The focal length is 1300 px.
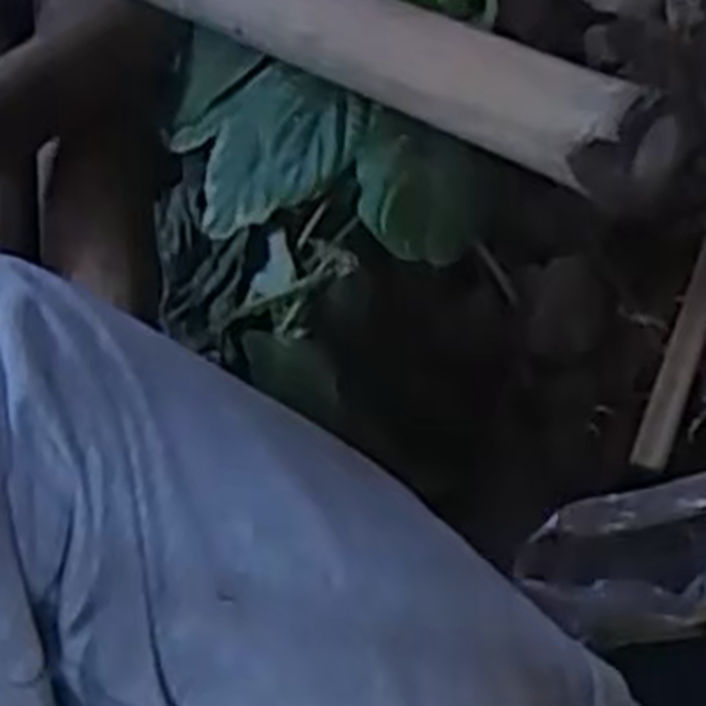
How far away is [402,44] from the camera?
65.6cm

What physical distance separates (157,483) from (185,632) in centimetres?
6.6

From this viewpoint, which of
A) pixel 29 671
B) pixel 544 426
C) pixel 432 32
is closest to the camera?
pixel 29 671

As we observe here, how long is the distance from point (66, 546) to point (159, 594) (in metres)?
0.044

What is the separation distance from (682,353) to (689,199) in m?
0.154

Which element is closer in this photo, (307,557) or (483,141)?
(307,557)

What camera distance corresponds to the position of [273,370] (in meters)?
0.681

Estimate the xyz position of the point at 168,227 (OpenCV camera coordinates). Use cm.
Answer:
(-10.9, -7.4, 76.8)

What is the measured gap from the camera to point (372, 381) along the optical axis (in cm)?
76.9

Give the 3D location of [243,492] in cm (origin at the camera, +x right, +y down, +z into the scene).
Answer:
(-4.7, 6.0, 55.3)

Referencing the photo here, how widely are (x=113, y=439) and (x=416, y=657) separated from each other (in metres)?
0.163

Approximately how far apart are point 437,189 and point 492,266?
0.247m

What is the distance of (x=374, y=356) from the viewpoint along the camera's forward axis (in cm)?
77.2

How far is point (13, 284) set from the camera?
576 millimetres

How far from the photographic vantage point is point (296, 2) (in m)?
0.697

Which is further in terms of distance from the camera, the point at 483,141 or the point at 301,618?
the point at 483,141

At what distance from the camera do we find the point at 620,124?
0.576m

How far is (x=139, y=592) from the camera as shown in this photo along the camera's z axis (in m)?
0.552

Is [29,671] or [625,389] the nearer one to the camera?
[29,671]

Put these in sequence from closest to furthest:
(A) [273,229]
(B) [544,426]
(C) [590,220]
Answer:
(A) [273,229], (B) [544,426], (C) [590,220]

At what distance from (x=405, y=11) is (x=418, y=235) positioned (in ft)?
0.396

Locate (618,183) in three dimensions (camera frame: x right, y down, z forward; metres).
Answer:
(0.120, -0.076, 0.588)

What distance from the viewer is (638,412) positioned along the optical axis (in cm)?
83.9
